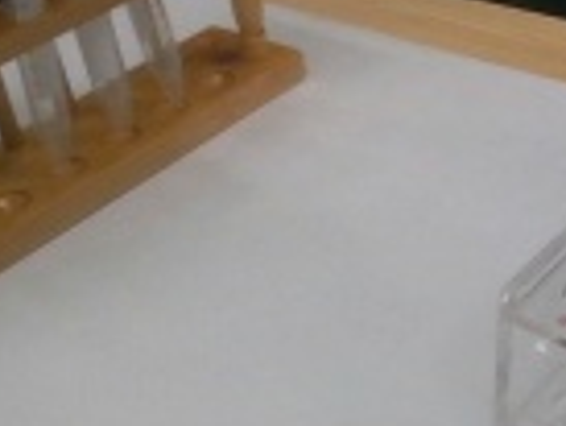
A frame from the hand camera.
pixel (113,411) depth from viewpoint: 0.288 meters
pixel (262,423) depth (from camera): 0.275 meters
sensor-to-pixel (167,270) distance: 0.346 meters
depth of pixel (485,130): 0.396 meters
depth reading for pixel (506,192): 0.358 meters
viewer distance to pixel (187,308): 0.326 meters
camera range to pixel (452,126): 0.403 meters
